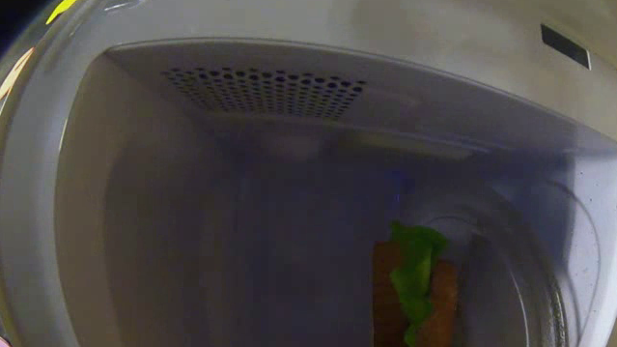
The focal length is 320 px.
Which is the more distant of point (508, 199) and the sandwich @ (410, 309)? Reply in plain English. Out of point (508, 199) and the sandwich @ (410, 309), the one further from the camera is point (508, 199).
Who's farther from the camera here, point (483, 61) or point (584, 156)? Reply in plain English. Comparing point (483, 61) with point (584, 156), the object at greater depth is point (584, 156).
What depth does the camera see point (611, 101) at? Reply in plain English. The estimated depth of point (611, 101) from the camera is 6.6 cm.
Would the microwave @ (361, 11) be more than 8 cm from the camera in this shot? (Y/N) N.
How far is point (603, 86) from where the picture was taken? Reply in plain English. From where the picture was taken, point (603, 86) is about 6.6 cm away.
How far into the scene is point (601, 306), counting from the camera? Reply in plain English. The range from the camera to point (601, 306) is 7.2 cm.
